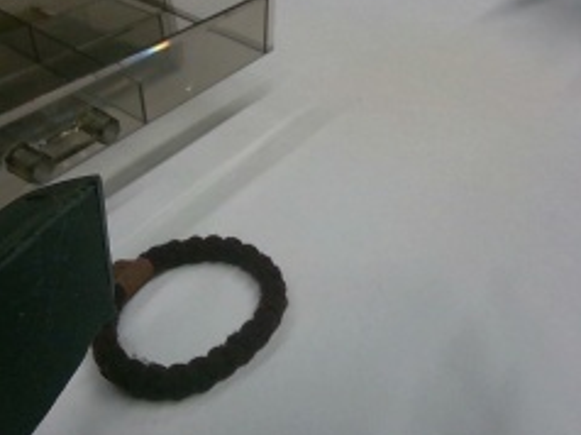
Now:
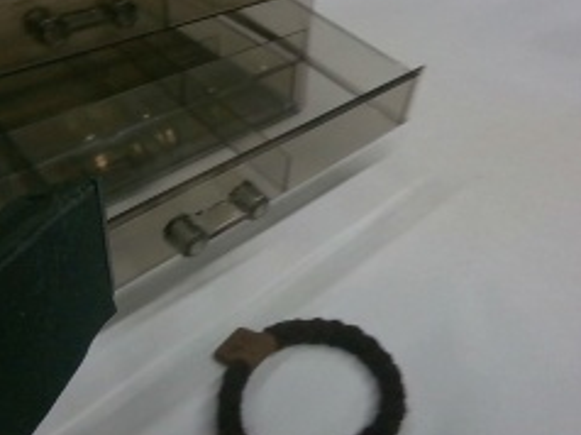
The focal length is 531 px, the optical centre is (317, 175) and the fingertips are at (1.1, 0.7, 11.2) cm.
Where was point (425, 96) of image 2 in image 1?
[289, 25]
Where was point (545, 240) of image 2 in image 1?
[426, 143]
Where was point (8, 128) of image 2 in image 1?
out of view
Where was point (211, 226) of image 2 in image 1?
[55, 150]
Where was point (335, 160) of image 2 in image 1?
[198, 91]
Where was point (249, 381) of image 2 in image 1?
[127, 307]
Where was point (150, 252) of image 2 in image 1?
out of view
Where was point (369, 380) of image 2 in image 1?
[252, 285]
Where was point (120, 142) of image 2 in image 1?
out of view
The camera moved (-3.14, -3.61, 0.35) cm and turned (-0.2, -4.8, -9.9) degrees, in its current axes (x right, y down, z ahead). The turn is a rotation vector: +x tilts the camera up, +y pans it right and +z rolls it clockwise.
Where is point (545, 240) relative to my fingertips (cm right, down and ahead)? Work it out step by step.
Match in image 1: (426, 143)
Lens distortion: small
Without the rotation = (426, 143) rotated by (0.2, 4.8, 9.9) degrees = (477, 164)
Disparity in y = 164 - 240 = -76 px
Pixels from centre = 164 - 175 = -11 px
Depth = (focal length * move down - pixels from centre * move ahead) / disparity = (531 * (-3.61) - (-11) * 0.35) / (-76) = (-1916.91 - (-3.85)) / (-76) = -1913.06 / (-76) = 25.2 cm
Right of the camera: about 11.0 cm
Down from the camera: about 3.2 cm
From the fingertips = (right, down, depth) - fingertips = (11.0, 3.2, 25.2) - (1.1, 0.7, 11.2) = (9.9, 2.5, 14.0) cm
If I closed now, would that point be between the fingertips? no
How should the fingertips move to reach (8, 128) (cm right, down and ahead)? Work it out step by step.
Match in image 1: out of view, so can't triangulate
Depth by eye: about 18.5 cm
Right of the camera = (x - centre x) * depth / focal length = (8 - 317) * 18.5 / 531 = -10.8 cm
Down from the camera = (y - centre y) * depth / focal length = (128 - 175) * 18.5 / 531 = -1.6 cm
From the fingertips = (right, down, depth) - fingertips = (-10.8, -1.6, 18.5) - (1.1, 0.7, 11.2) = (-11.9, -2.3, 7.3) cm
If I closed now, would that point be between the fingertips? no
